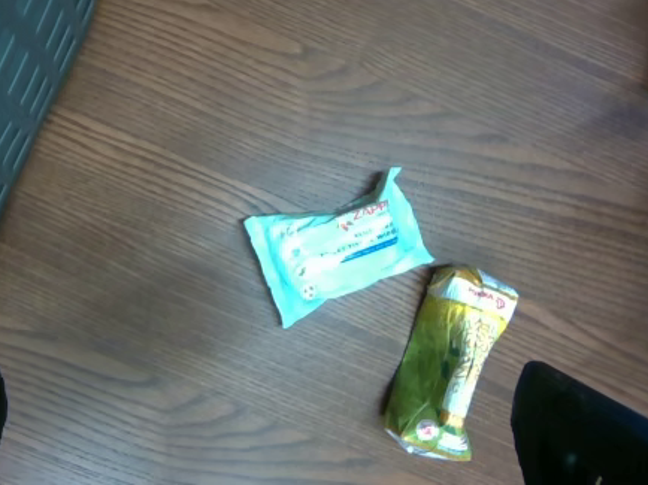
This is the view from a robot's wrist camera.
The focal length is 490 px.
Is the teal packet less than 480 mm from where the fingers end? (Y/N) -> Y.
